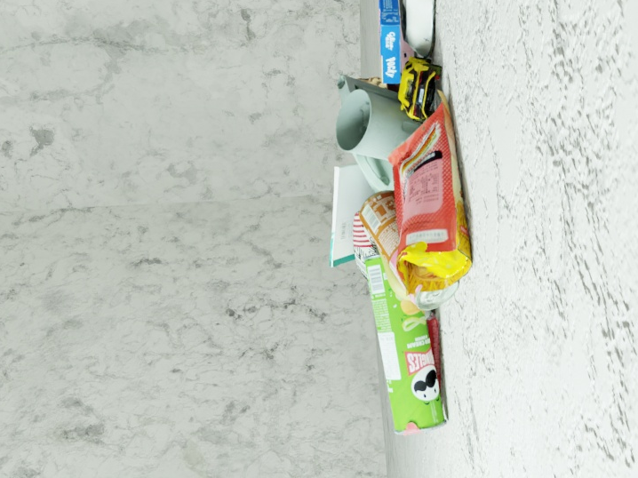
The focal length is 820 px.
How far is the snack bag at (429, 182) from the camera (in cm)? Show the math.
Opposite edges: (421, 123), (447, 287)
Real size parallel to the image plane ≈ 18.1 cm
Size in the image = sqrt((447 - 421)^2 + (287 - 123)^2) = 166 px
Depth = focal length * real size / size in the image = 820 * 18.1 / 166 = 89.4 cm
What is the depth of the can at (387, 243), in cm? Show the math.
Opposite edges: (364, 202), (439, 307)
Real size parallel to the image plane ≈ 15.1 cm
Size in the image = sqrt((439 - 364)^2 + (307 - 202)^2) = 129 px
Depth = focal length * real size / size in the image = 820 * 15.1 / 129 = 96.0 cm
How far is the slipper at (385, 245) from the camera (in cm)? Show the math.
Opposite edges: (387, 193), (409, 307)
Real size parallel to the image plane ≈ 14.6 cm
Size in the image = sqrt((409 - 387)^2 + (307 - 193)^2) = 116 px
Depth = focal length * real size / size in the image = 820 * 14.6 / 116 = 103.2 cm
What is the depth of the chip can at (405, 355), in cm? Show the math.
Opposite edges: (377, 256), (408, 433)
Real size parallel to the image plane ≈ 24.1 cm
Size in the image = sqrt((408 - 377)^2 + (433 - 256)^2) = 180 px
Depth = focal length * real size / size in the image = 820 * 24.1 / 180 = 109.8 cm
